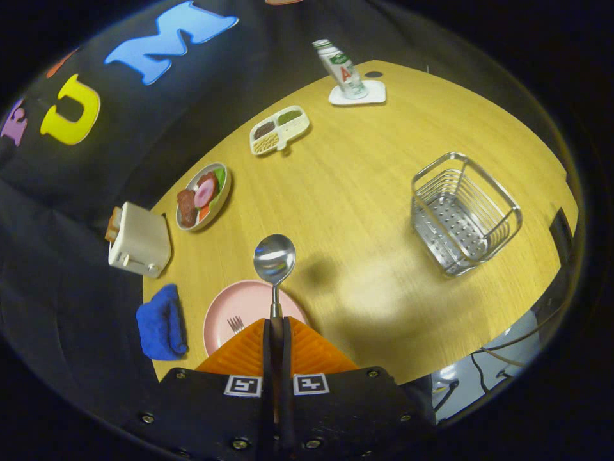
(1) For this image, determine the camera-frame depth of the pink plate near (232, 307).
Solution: about 28.9 cm
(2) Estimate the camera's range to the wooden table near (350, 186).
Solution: about 30.4 cm
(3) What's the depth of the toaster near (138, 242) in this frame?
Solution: about 37.5 cm
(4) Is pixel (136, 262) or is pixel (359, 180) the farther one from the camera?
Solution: pixel (136, 262)
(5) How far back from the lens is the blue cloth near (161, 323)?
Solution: about 29.0 cm
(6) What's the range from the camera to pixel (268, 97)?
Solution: about 55.6 cm
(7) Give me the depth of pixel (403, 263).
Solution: about 22.1 cm
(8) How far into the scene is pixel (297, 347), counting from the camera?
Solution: about 9.9 cm
